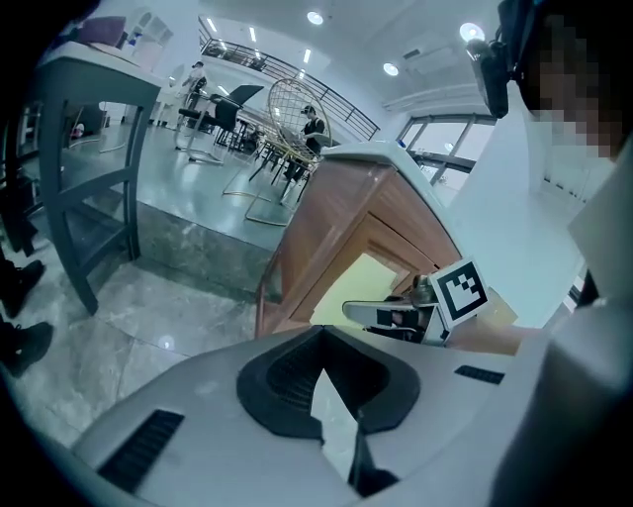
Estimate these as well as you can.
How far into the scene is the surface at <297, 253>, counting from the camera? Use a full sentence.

Relative to the camera, the surface at <297, 253> sits at a depth of 37.5 cm.

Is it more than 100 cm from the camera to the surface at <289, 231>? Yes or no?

no

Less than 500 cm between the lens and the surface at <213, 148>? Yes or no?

yes

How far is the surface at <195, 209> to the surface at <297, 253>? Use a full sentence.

The Euclidean distance from the surface at <195, 209> to the surface at <297, 253> measures 58.2 cm.

